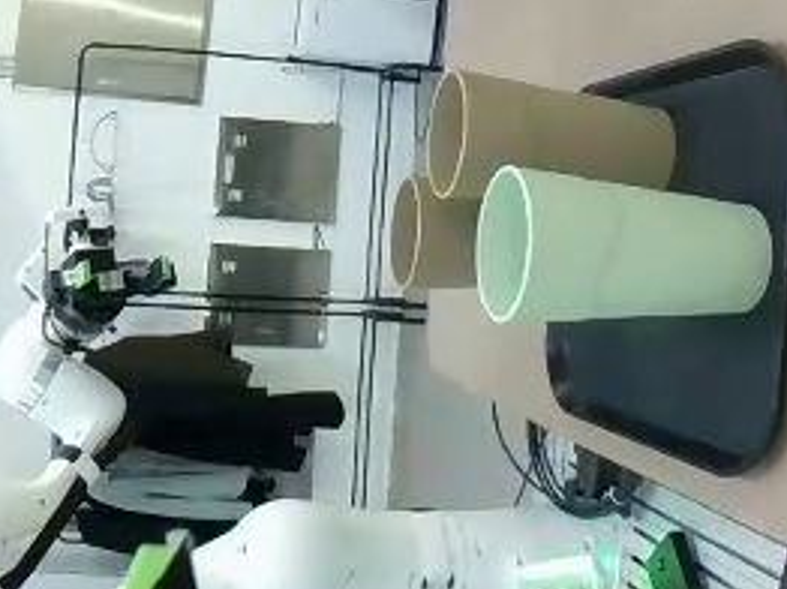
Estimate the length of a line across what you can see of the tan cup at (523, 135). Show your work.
Real span ≈ 17.0 cm
Opposite edges: (431, 135), (674, 135)
Apparent span = 674 - 431 = 243 px
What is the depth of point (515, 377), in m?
1.023
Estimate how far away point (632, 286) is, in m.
0.587
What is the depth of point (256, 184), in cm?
454.7
